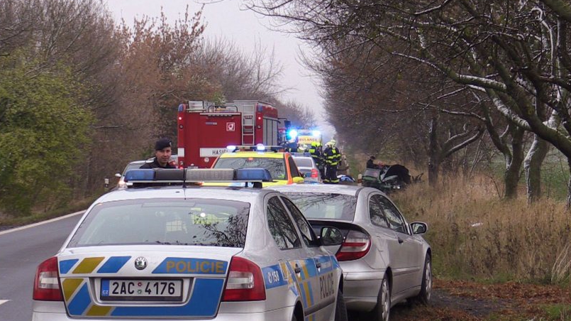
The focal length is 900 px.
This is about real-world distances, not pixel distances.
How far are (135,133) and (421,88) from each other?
20.1 meters

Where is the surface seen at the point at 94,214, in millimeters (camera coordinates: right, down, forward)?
(-1299, 369, 6144)

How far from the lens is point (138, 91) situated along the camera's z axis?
40416mm

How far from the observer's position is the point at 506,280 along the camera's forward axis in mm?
12707

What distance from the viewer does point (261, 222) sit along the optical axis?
6.02 metres

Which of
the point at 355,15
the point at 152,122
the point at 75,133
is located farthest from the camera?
the point at 152,122

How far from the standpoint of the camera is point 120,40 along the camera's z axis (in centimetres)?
4295

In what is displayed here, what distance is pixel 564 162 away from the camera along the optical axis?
4559 cm

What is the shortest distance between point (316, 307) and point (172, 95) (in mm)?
45169

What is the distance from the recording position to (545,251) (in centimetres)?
1277

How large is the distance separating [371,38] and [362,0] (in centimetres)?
50

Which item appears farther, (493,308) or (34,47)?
(34,47)

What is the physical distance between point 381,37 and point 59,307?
769cm

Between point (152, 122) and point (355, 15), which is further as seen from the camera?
point (152, 122)

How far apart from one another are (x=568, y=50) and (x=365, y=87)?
7.58 metres

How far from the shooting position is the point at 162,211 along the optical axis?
6.06 m

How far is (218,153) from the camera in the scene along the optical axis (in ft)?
86.6

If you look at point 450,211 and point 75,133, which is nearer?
point 450,211

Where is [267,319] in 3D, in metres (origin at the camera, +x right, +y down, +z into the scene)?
(-0.11, 0.96, 5.45)

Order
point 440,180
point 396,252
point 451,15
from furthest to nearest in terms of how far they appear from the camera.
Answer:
point 440,180 > point 451,15 > point 396,252

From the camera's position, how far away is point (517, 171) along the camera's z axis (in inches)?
976

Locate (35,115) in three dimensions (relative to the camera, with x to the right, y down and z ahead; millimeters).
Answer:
(-6920, -1245, 24980)

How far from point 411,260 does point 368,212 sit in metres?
1.16
